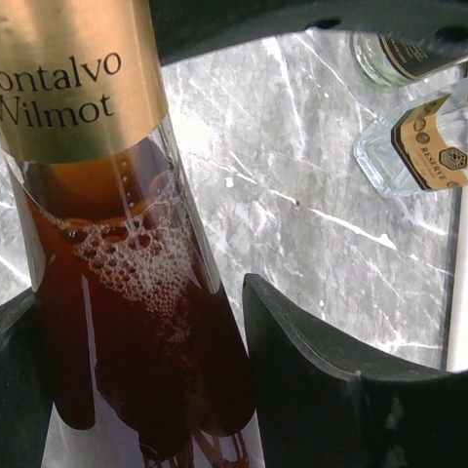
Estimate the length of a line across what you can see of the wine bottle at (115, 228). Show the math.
Physical span ≈ 4.1 cm
Endpoints: (28, 251), (195, 208)
Span in the image = √((195 - 28)² + (251 - 208)²) = 172 px
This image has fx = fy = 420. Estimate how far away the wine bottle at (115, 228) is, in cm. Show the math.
Distance from the camera = focal length · physical span / span in the image = 420 · 4.1 / 172 = 10.0 cm
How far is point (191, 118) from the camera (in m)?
0.301
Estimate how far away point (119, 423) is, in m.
0.104
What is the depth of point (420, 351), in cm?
37.4
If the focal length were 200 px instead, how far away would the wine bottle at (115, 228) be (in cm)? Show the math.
Distance from the camera = focal length · physical span / span in the image = 200 · 4.1 / 172 = 4.8 cm
